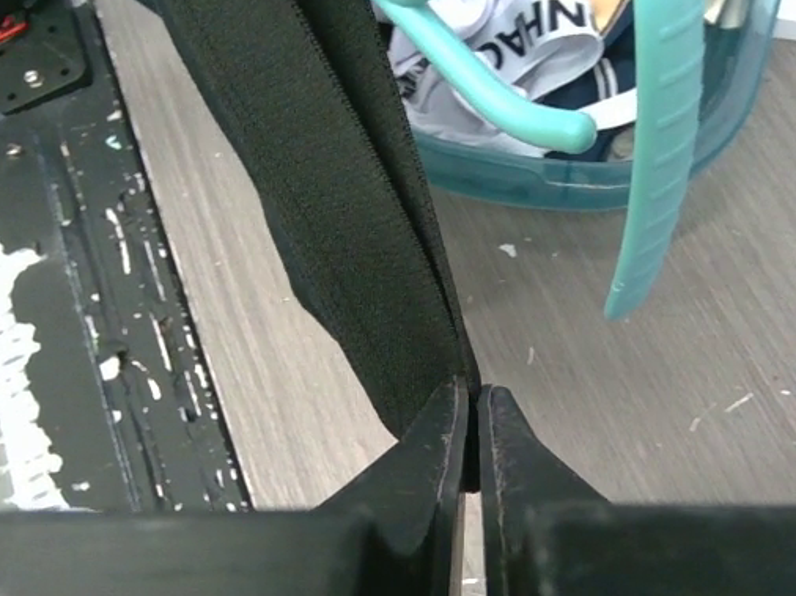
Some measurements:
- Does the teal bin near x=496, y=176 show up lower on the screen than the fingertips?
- No.
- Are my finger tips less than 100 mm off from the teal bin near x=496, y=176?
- No.
